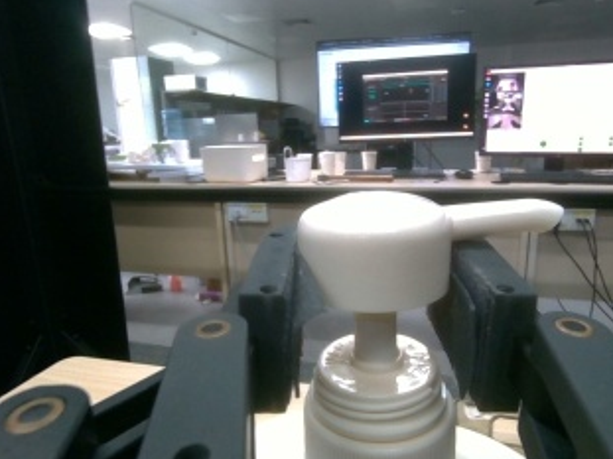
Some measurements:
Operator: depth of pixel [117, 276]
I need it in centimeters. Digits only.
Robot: 141.3
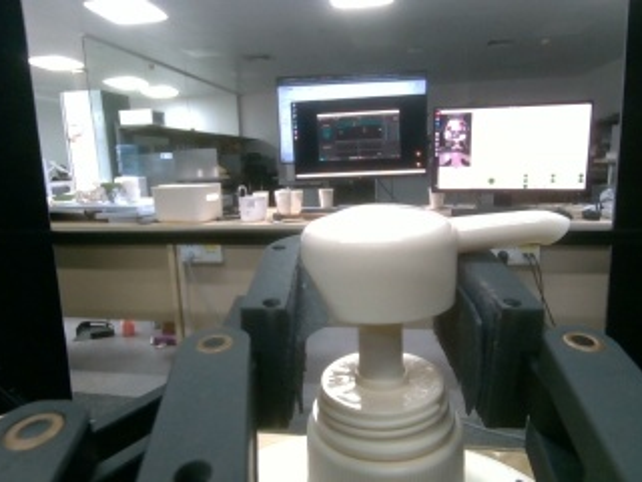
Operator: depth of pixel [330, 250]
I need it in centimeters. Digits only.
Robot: 7.6
